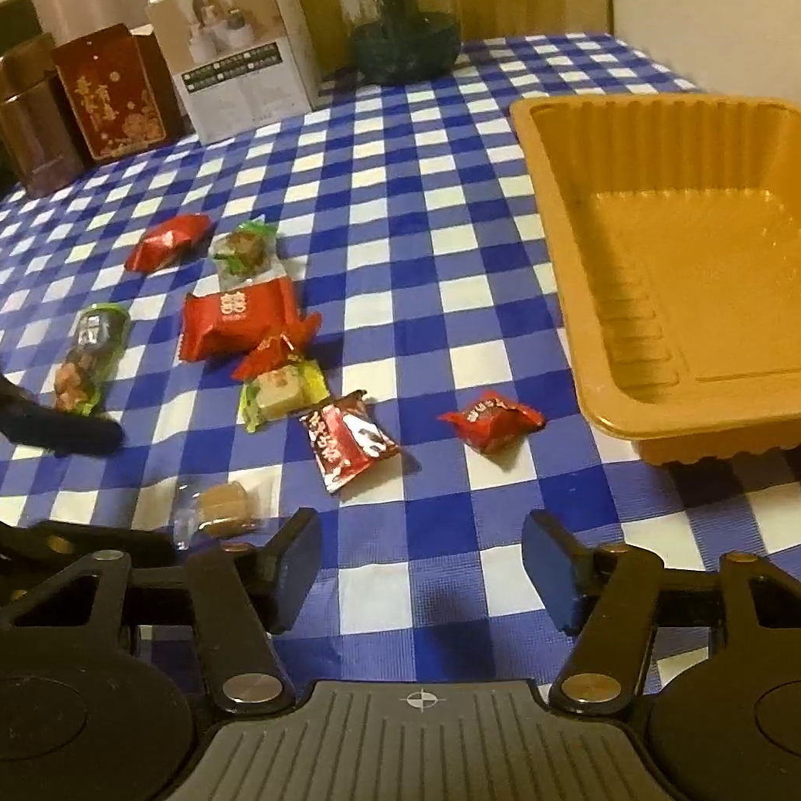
Q1. In a mirror-image copy of this photo, is the red sachet located at column 493, row 419 to the left or right of the red pouch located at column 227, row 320? Return JSON.
A1. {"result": "left"}

Q2. Scanning the photo from the right edge inward, does the red sachet located at column 493, row 419 show up later than the red sweet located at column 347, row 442? Return JSON.
A2. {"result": "no"}

Q3. Suppose a toy car drives from the red pouch straight to the photo's left side. Does it have to cross the middle of the photo? Return JSON.
A3. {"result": "no"}

